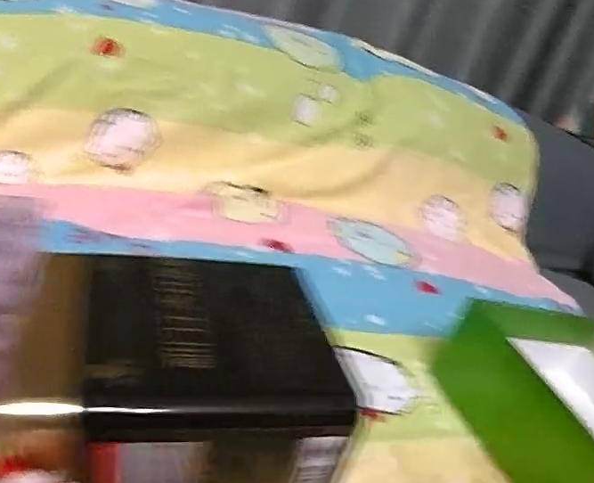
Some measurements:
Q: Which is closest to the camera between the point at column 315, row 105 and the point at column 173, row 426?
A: Comparing the point at column 315, row 105 with the point at column 173, row 426, the nearer to the camera is the point at column 173, row 426.
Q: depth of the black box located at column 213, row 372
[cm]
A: The z-distance from the camera to the black box located at column 213, row 372 is 21.1 cm.
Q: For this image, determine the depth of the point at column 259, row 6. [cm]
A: From where the picture was taken, the point at column 259, row 6 is about 102.0 cm away.
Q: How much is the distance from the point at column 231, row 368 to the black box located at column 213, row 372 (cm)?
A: The estimated distance from the black box located at column 213, row 372 to the point at column 231, row 368 is 0.8 cm.
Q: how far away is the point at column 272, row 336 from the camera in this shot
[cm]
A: Along the camera's viewing axis, the point at column 272, row 336 is 24.4 cm out.
